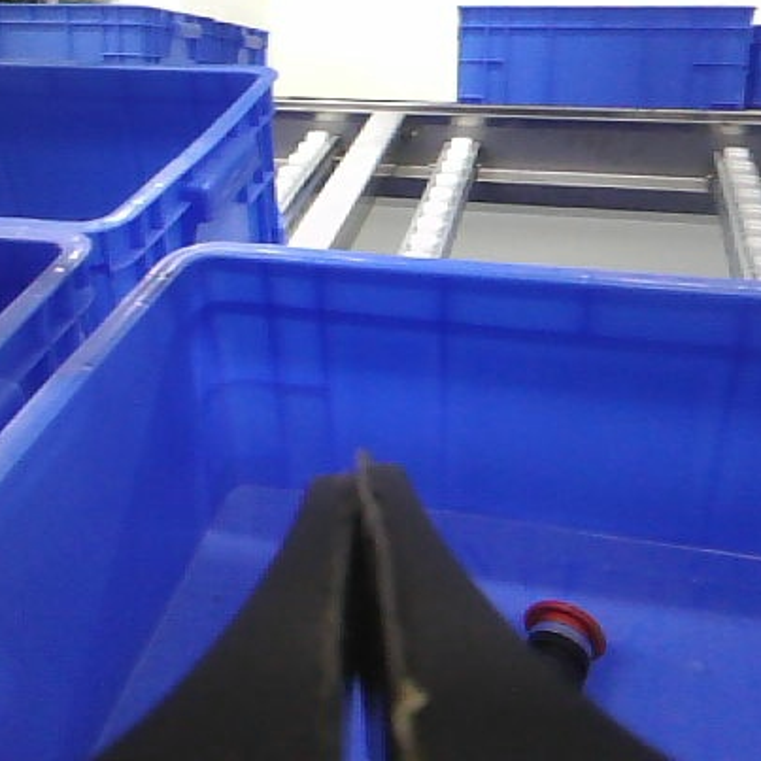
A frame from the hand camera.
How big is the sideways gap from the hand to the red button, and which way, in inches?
right by 3.9
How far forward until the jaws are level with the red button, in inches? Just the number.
9.8
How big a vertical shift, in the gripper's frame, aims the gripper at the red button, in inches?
down by 8.9
